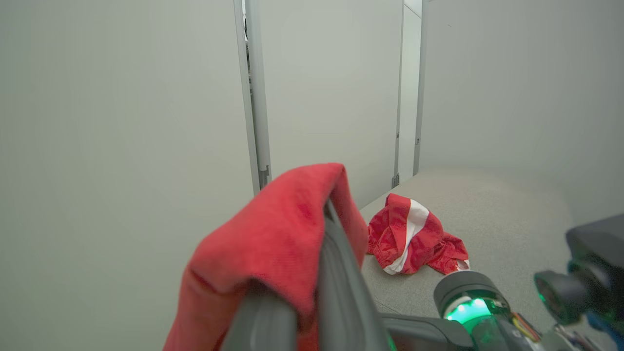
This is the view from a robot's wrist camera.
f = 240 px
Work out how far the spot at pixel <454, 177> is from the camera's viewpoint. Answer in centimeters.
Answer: ~98.7 cm
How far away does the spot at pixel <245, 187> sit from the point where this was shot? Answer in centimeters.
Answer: ~71.7 cm
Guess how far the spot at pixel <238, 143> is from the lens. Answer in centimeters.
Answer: ~67.6 cm
